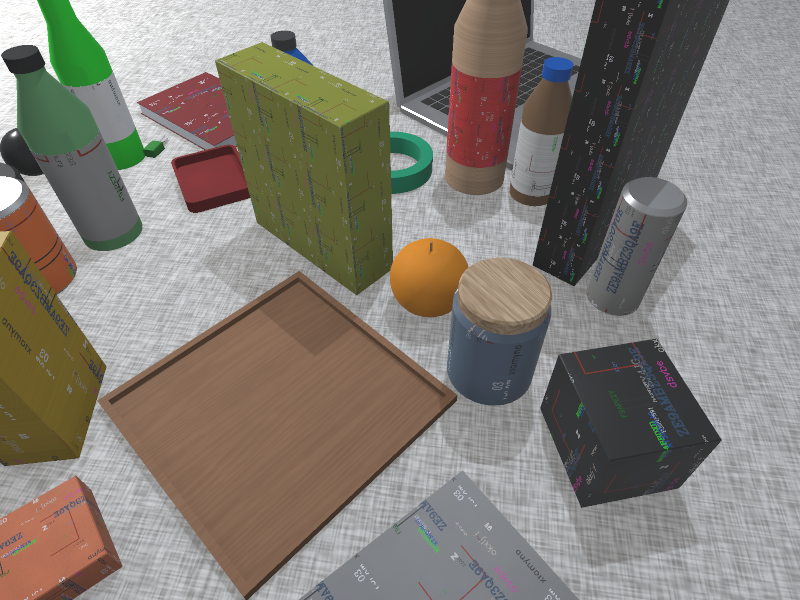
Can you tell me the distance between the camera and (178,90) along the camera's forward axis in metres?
0.831

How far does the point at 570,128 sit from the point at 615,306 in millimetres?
178

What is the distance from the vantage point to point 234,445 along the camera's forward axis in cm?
45.3

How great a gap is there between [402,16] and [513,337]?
1.768 ft

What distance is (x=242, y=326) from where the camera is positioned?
53.8 centimetres

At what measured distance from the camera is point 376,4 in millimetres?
1105

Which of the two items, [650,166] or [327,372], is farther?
[650,166]

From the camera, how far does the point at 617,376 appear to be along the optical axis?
403mm

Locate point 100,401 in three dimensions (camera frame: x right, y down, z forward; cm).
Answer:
(-26.0, 8.8, 47.4)

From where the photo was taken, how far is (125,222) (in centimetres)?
61.0

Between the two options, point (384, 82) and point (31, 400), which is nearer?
point (31, 400)

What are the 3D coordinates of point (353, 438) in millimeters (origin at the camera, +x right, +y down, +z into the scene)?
(-39, 116, 456)

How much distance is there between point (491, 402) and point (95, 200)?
452 mm

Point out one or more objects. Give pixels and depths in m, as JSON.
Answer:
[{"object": "book", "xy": [193, 111], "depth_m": 0.788}, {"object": "plug", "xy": [155, 147], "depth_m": 0.738}]

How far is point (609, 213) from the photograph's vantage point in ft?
1.767

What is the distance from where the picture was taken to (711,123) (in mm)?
790

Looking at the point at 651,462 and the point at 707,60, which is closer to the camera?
the point at 651,462

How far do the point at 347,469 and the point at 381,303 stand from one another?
0.598 ft
